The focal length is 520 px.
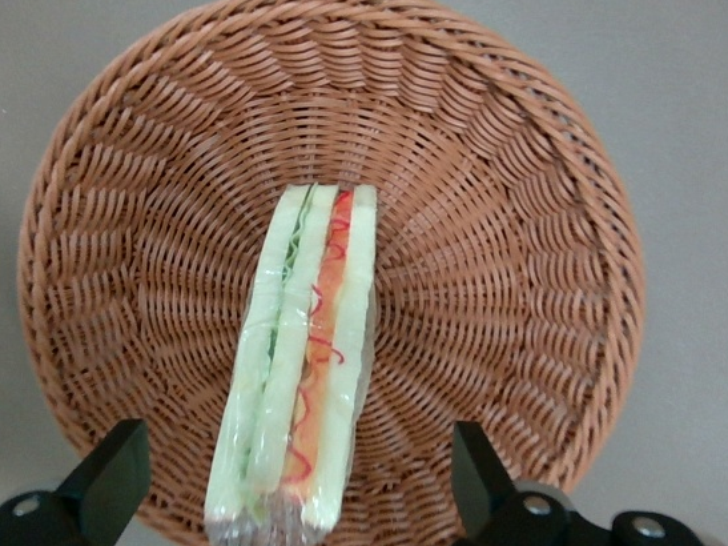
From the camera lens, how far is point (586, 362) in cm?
24.7

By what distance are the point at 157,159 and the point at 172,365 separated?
11.7 cm

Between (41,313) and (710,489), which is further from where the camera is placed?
(710,489)

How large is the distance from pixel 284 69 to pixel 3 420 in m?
0.282

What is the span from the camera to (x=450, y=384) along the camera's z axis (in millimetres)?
286

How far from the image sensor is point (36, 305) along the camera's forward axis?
0.247 metres

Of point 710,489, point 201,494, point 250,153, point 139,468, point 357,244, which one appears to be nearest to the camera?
point 139,468

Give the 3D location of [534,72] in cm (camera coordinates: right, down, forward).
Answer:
(6.9, -8.2, 21.1)

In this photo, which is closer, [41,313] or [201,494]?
[41,313]

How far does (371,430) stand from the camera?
29.6 cm

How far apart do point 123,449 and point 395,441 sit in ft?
0.632

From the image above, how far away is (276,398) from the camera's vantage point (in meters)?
0.195

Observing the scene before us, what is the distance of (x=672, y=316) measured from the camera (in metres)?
0.291

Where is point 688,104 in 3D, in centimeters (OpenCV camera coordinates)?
(16.5, -8.6, 26.6)

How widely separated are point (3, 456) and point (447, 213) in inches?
12.61

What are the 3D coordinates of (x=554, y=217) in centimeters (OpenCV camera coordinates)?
(9.0, -2.6, 24.7)

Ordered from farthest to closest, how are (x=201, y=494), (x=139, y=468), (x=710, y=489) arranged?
(x=710, y=489) → (x=201, y=494) → (x=139, y=468)

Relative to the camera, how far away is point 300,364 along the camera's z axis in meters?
0.202

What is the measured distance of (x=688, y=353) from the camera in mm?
295

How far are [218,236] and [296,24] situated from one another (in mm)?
115

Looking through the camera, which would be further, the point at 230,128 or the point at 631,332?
the point at 230,128

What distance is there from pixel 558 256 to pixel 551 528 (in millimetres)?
175

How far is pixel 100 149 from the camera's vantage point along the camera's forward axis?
0.779ft
